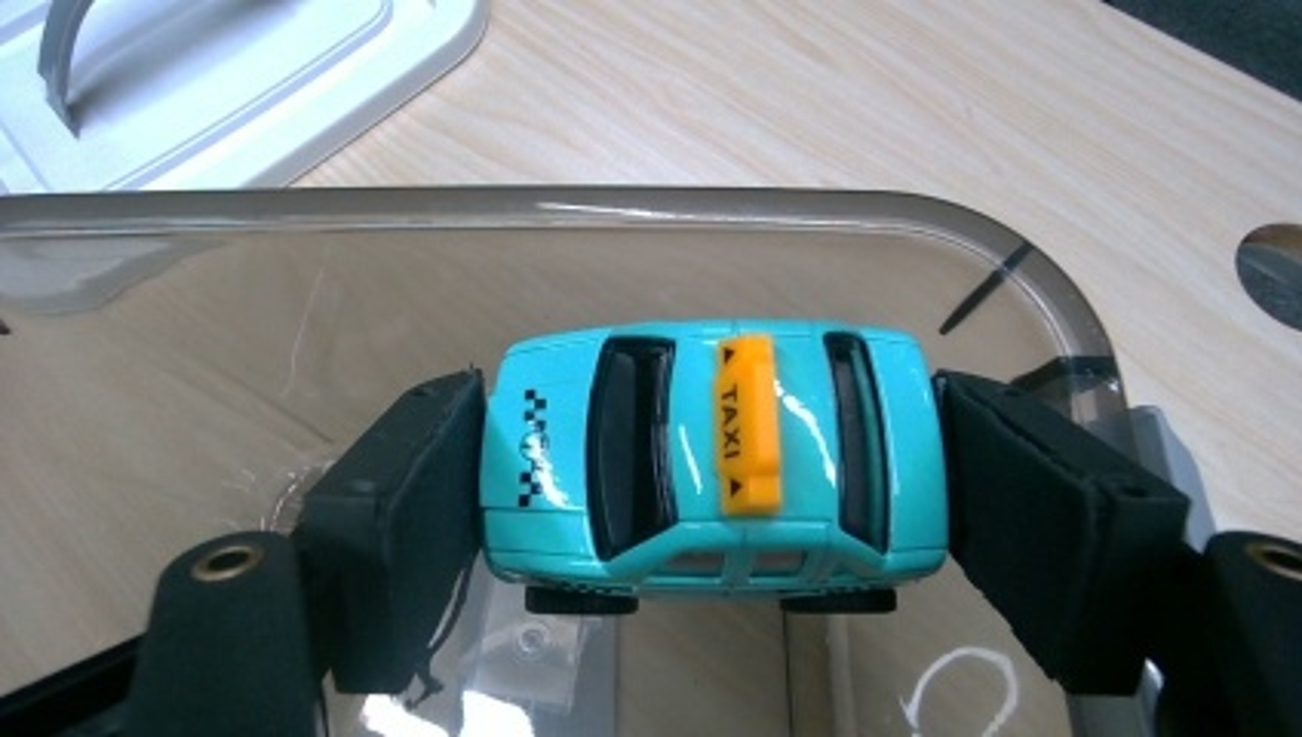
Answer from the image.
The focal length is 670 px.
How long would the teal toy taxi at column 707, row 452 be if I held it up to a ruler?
5.9 cm
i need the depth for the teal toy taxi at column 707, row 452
8.0 cm
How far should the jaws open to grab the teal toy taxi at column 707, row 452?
3.4 cm
